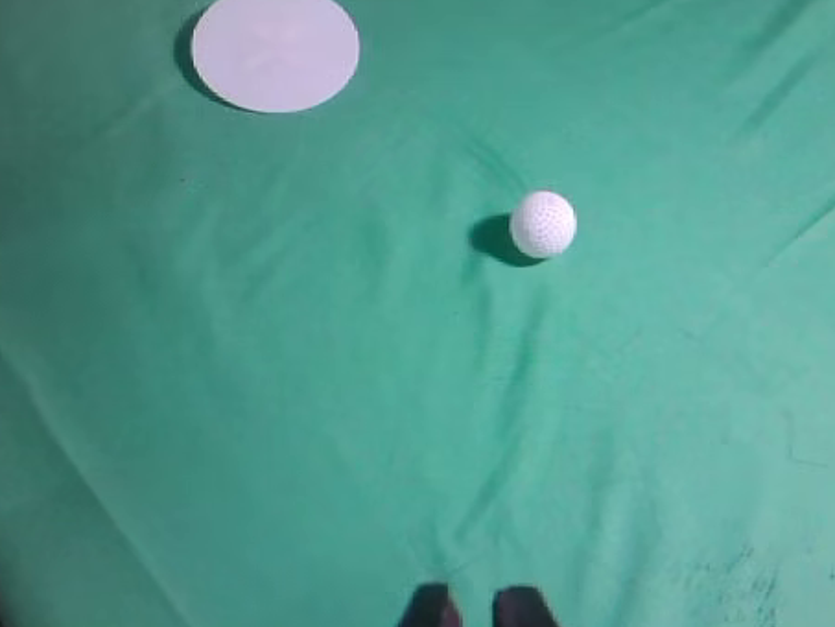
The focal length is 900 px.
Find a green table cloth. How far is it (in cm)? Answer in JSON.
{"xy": [229, 377], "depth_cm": 52.5}
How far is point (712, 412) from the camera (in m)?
0.52
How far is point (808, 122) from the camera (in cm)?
64.6
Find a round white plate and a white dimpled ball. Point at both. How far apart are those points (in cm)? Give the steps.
Round white plate: pixel (275, 45), depth ~ 66.3 cm
White dimpled ball: pixel (544, 216), depth ~ 54.3 cm
Offset in the image plane ~ 23.8 cm
Depth offset = 66.3 - 54.3 = 12.0 cm
Total distance = sqrt(offset in the image plane**2 + depth offset**2) = sqrt(23.8**2 + 12.0**2) = 26.7 cm
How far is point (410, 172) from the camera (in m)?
0.62
